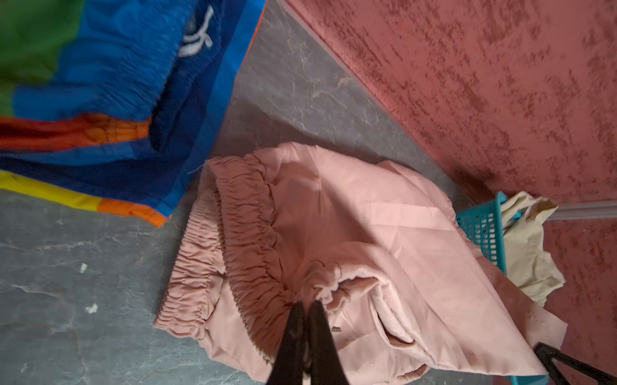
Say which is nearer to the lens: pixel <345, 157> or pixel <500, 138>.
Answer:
pixel <345, 157>
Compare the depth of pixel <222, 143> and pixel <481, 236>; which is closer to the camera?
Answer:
pixel <222, 143>
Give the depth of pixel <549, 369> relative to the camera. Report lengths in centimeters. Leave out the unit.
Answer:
28.0
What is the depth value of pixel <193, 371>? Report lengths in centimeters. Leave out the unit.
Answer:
19.2
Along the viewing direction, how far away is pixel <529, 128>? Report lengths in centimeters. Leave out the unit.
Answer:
42.6
